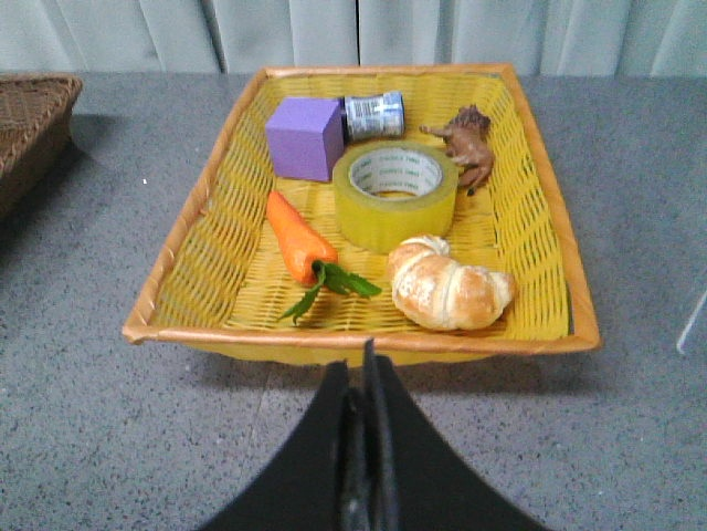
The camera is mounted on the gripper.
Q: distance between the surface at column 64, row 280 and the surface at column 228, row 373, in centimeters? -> That's roughly 19.1 centimeters.
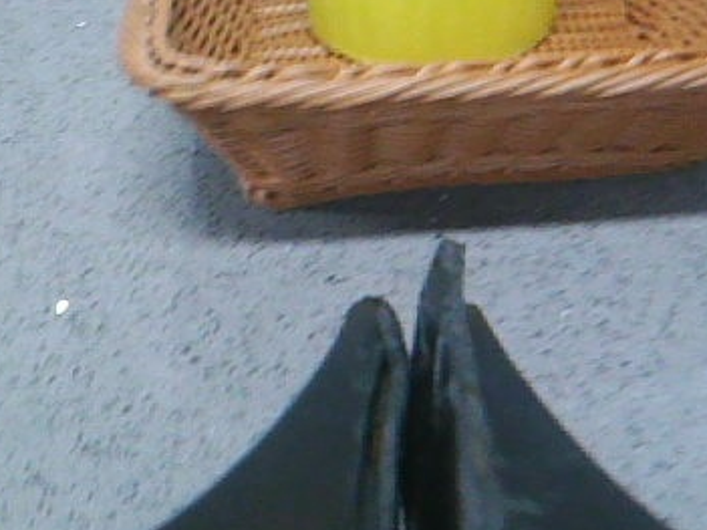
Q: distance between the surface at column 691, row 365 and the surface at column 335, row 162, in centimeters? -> That's roughly 12.6 centimeters.
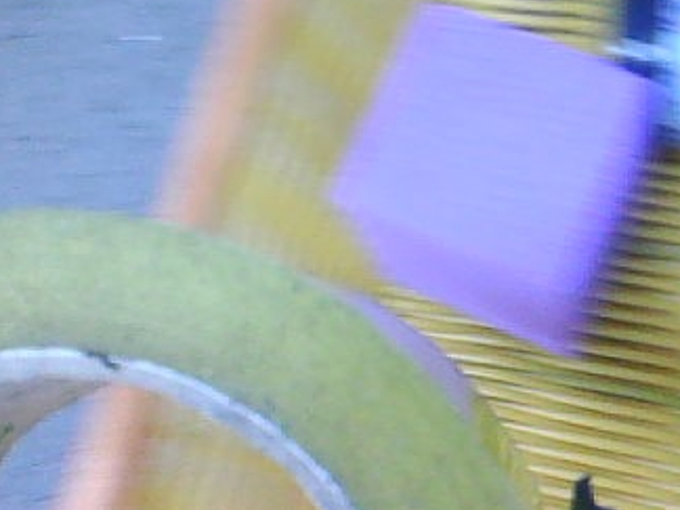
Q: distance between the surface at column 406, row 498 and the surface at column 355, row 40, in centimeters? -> That's roughly 20.5 centimeters.
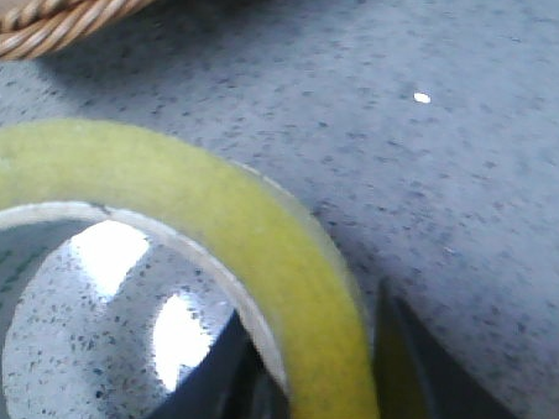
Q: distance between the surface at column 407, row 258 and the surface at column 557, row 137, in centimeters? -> That's roughly 7.8 centimeters.
